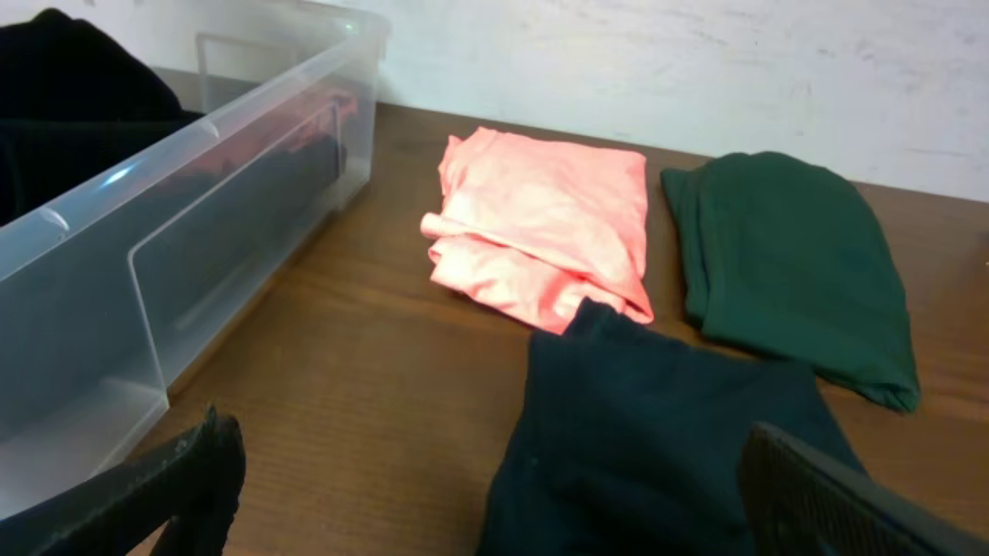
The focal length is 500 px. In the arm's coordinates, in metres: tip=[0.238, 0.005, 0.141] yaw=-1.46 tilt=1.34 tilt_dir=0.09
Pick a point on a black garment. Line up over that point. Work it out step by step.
Black garment: at (612, 485)
Going straight down, the gripper lands: below the picture
Error right in the picture ≈ 0.063 m
Error up in the picture ≈ 0.065 m
Picture right, in the arm's axes = (cos(yaw), sin(yaw)) = (cos(-1.46), sin(-1.46)) = (0.111, -0.994)
Picture up, in the arm's axes = (-sin(yaw), cos(yaw)) = (0.994, 0.111)
Move = error right * picture right + error up * picture up = 0.063 * (0.111, -0.994) + 0.065 * (0.994, 0.111) = (0.072, -0.055) m
Goal = tip + move = (0.238, 0.005) + (0.072, -0.055) = (0.310, -0.050) m
Distance to move = sqrt(0.072^2 + (-0.055)^2) = 0.091 m
Already lined up (within 0.02 m)? 0.091 >= 0.02, so no
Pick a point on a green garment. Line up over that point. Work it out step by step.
Green garment: at (795, 286)
Going straight down, the gripper lands: below the picture
Error right in the picture ≈ 0.215 m
Error up in the picture ≈ 0.212 m
Picture right, in the arm's axes = (cos(yaw), sin(yaw)) = (cos(-1.46), sin(-1.46)) = (0.111, -0.994)
Picture up, in the arm's axes = (-sin(yaw), cos(yaw)) = (0.994, 0.111)
Move = error right * picture right + error up * picture up = 0.215 * (0.111, -0.994) + 0.212 * (0.994, 0.111) = (0.235, -0.190) m
Goal = tip + move = (0.238, 0.005) + (0.235, -0.190) = (0.473, -0.185) m
Distance to move = sqrt(0.235^2 + (-0.190)^2) = 0.302 m
Already lined up (within 0.02 m)? 0.302 >= 0.02, so no
